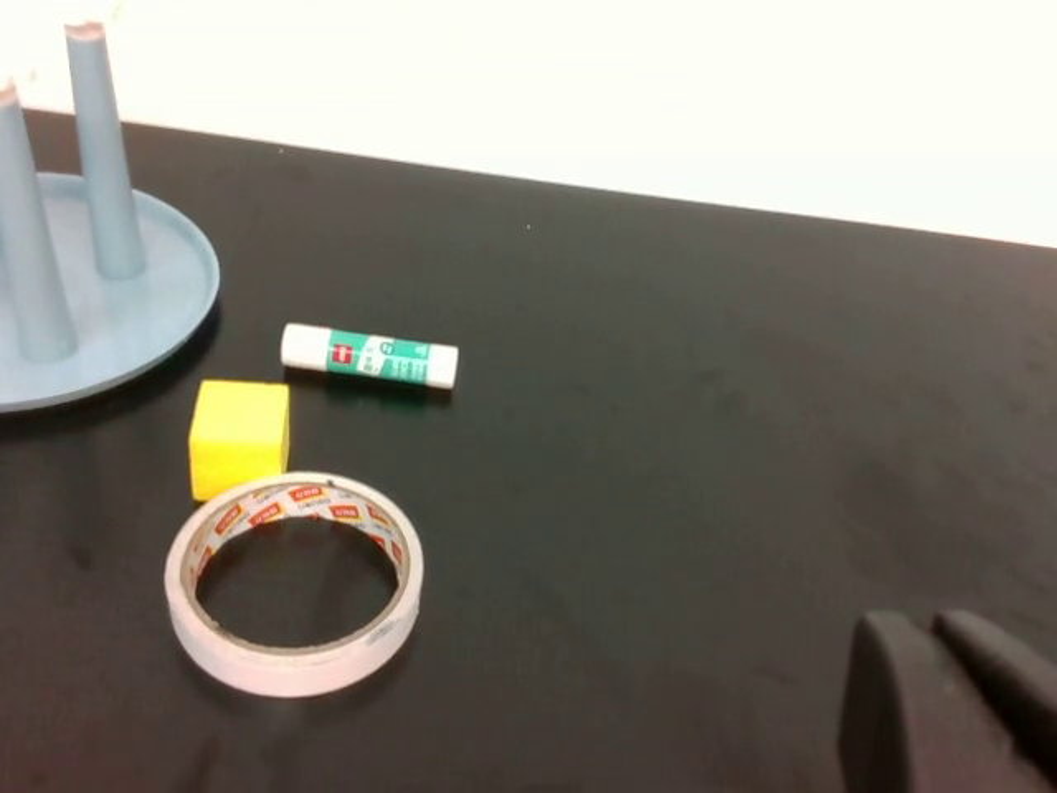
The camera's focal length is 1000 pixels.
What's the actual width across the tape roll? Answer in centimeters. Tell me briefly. roughly 9.0 centimeters
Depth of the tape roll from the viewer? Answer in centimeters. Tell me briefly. 34.3 centimeters.
